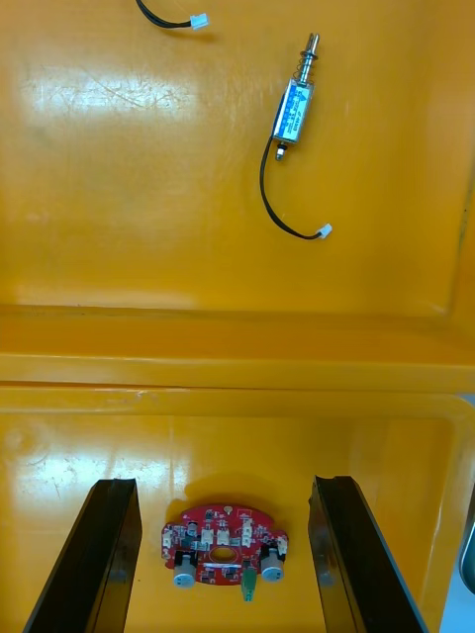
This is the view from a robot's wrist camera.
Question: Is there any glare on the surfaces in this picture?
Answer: Yes, shiny patches on the left

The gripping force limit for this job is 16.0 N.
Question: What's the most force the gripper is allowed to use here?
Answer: 16.0 N

Question: If you measured straight from the round red circuit board at (225, 544) to the point at (56, 142) with a ruler, what would you get? Use a full sentence.
Answer: Between the round red circuit board at (225, 544) and the point at (56, 142), the distance is 28.5 cm.

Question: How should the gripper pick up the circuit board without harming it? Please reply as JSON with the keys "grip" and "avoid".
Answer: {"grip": "hold it gently by its outer edges", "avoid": "squeezing the raised components and connectors"}

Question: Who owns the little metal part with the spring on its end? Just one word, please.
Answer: Unknown

